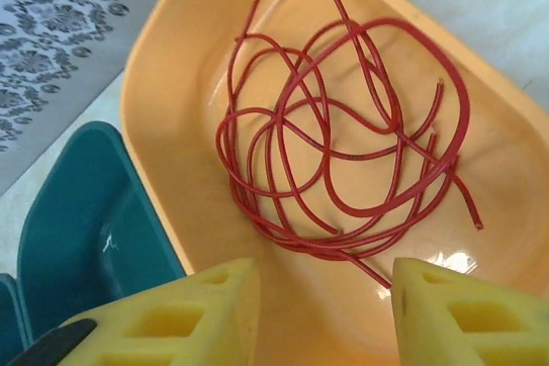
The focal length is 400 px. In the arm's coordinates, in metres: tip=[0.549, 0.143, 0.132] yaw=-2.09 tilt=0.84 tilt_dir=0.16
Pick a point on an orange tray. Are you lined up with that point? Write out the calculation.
Orange tray: at (327, 314)
Where the gripper would land, going straight down: (465, 236)
Error right in the picture ≈ -0.076 m
Error up in the picture ≈ -0.046 m
Picture right, in the arm's axes = (cos(yaw), sin(yaw)) = (cos(-2.09), sin(-2.09)) = (-0.496, -0.868)
Picture up, in the arm's axes = (-sin(yaw), cos(yaw)) = (0.868, -0.496)
Move = error right * picture right + error up * picture up = -0.076 * (-0.496, -0.868) + (-0.046) * (0.868, -0.496) = (-0.002, 0.089) m
Goal = tip + move = (0.549, 0.143) + (-0.002, 0.089) = (0.547, 0.232) m
Distance to move = sqrt((-0.002)^2 + 0.089^2) = 0.089 m
Lined up (within 0.02 m)? 0.089 >= 0.02, so no
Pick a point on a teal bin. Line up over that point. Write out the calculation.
Teal bin: at (95, 247)
Where the gripper would land, going straight down: (465, 236)
Error right in the picture ≈ -0.309 m
Error up in the picture ≈ -0.025 m
Picture right, in the arm's axes = (cos(yaw), sin(yaw)) = (cos(-2.09), sin(-2.09)) = (-0.496, -0.868)
Picture up, in the arm's axes = (-sin(yaw), cos(yaw)) = (0.868, -0.496)
Move = error right * picture right + error up * picture up = -0.309 * (-0.496, -0.868) + (-0.025) * (0.868, -0.496) = (0.132, 0.281) m
Goal = tip + move = (0.549, 0.143) + (0.132, 0.281) = (0.681, 0.424) m
Distance to move = sqrt(0.132^2 + 0.281^2) = 0.310 m
Lined up before the move (within 0.02 m)? 0.310 >= 0.02, so no
